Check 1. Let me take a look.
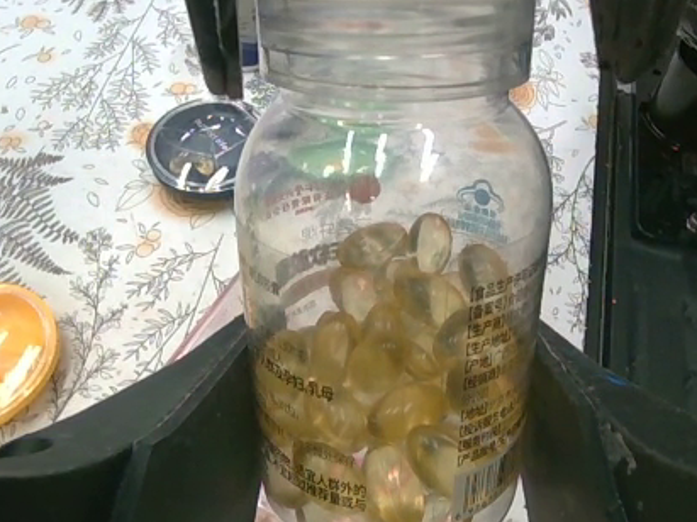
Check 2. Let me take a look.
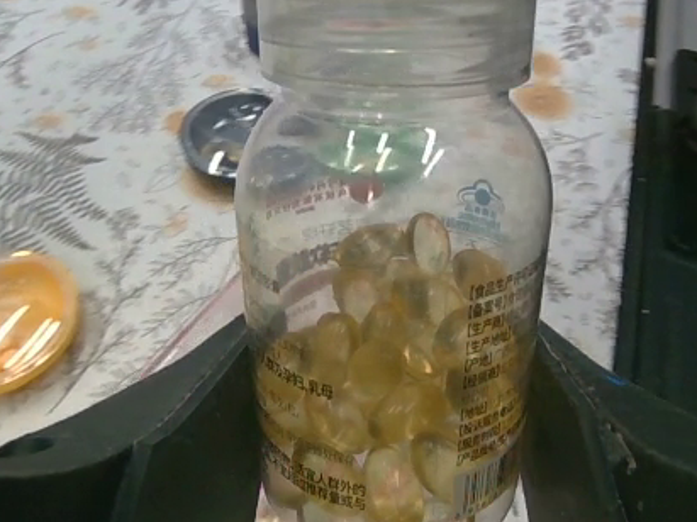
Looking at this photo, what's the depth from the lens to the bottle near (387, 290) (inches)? 3.6
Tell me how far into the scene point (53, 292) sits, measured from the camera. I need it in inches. 13.0
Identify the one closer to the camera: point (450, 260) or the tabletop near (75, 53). point (450, 260)
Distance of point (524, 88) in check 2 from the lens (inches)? 17.8
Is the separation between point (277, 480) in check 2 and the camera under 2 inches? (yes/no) No.
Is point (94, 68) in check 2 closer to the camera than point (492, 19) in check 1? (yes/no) No.
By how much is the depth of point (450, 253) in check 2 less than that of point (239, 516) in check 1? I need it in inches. 1.0
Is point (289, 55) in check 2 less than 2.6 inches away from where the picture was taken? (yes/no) No.
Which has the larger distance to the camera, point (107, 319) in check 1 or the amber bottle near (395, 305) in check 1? point (107, 319) in check 1
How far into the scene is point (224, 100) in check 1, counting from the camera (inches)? 16.4
